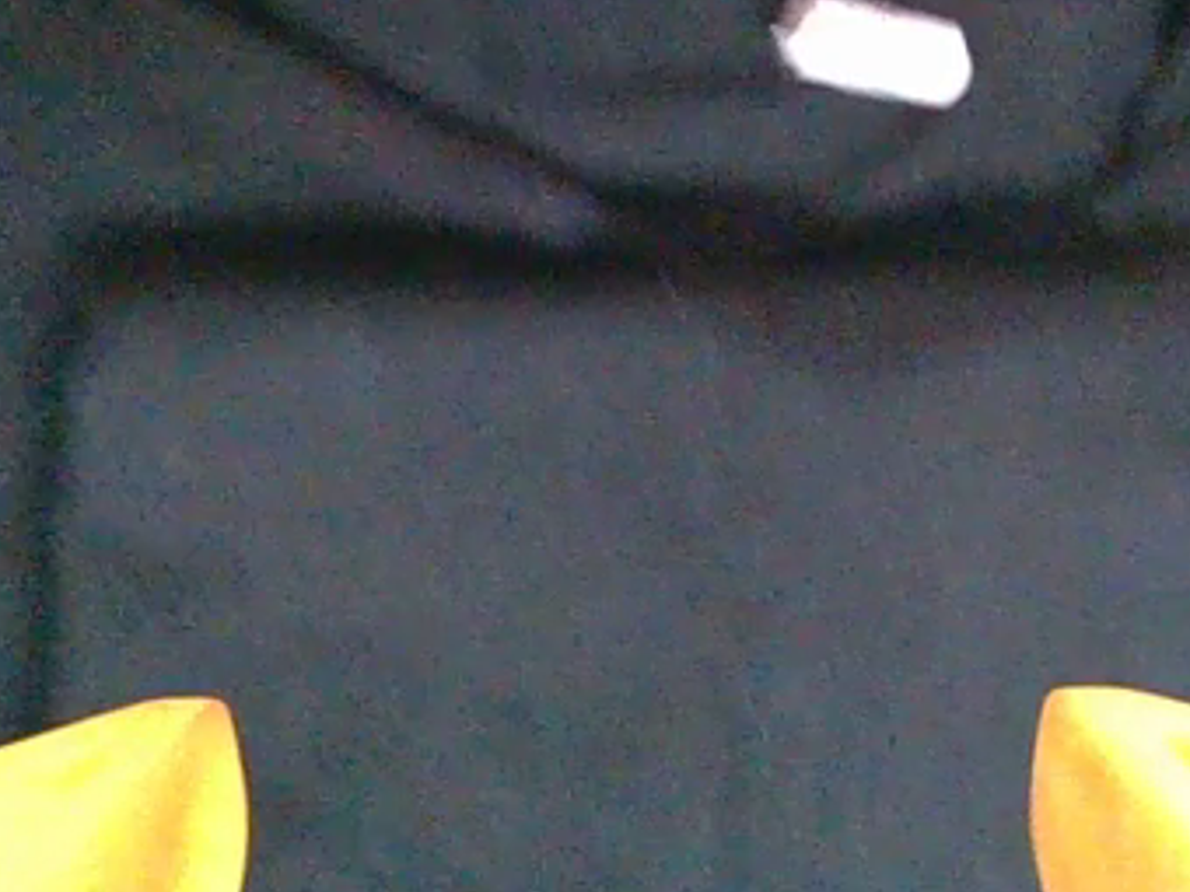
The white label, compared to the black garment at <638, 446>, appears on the right side in the image.
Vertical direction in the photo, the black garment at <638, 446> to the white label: up.
